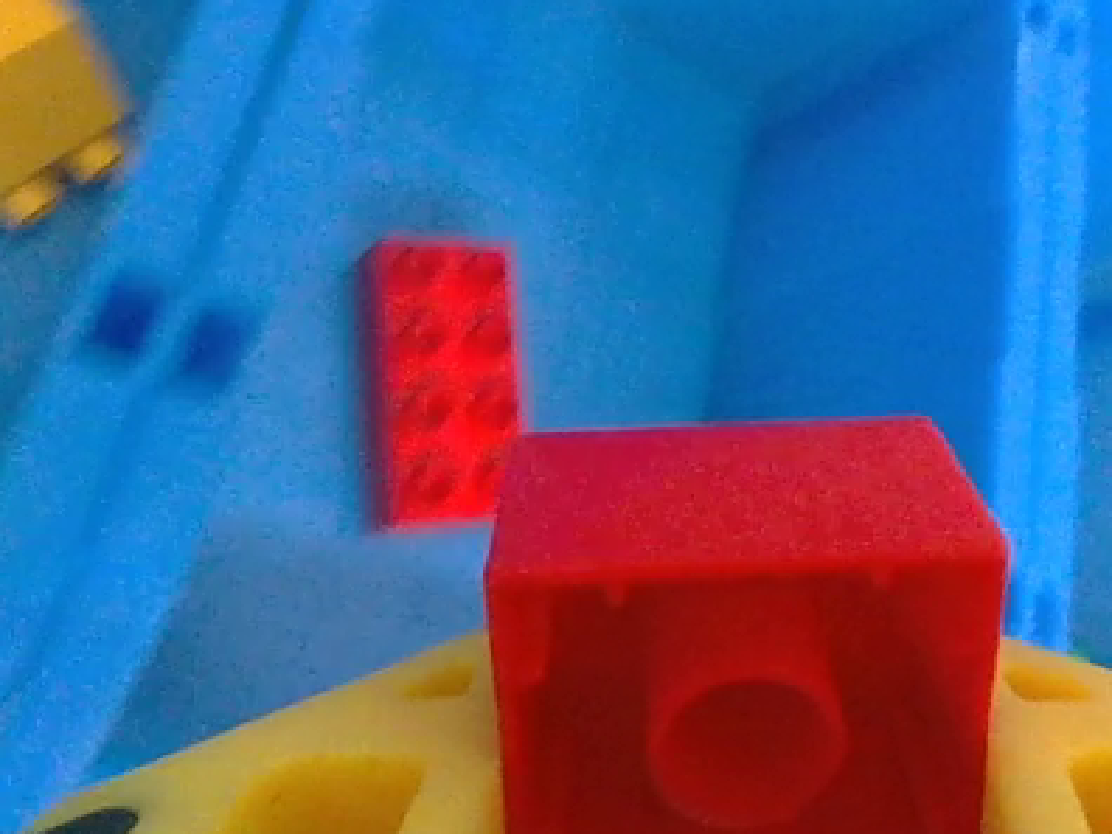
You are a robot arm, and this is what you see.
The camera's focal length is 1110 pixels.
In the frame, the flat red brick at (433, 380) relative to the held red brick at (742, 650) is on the left.
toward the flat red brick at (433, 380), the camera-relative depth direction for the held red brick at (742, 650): farther
